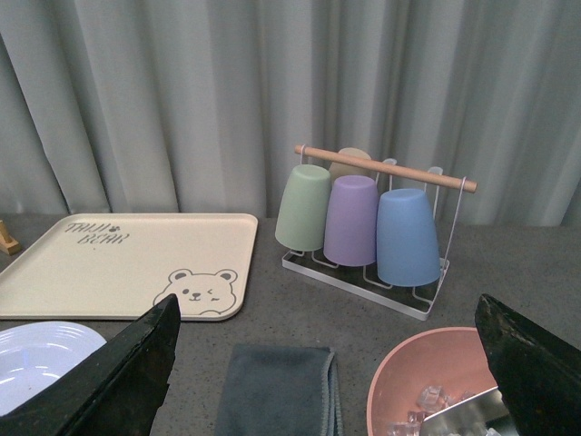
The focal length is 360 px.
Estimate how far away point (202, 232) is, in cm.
66.2
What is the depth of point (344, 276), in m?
0.542
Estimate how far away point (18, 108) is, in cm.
62.3
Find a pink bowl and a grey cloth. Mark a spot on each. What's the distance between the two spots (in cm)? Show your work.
Pink bowl: pixel (436, 382), depth ≈ 34.4 cm
Grey cloth: pixel (277, 390), depth ≈ 37.8 cm
Offset across the image ≈ 15.5 cm
Depth offset = 37.8 − 34.4 = 3.4 cm
Total distance = √(offset across the image² + depth offset²) = √(15.5² + 3.4²) = 15.9 cm
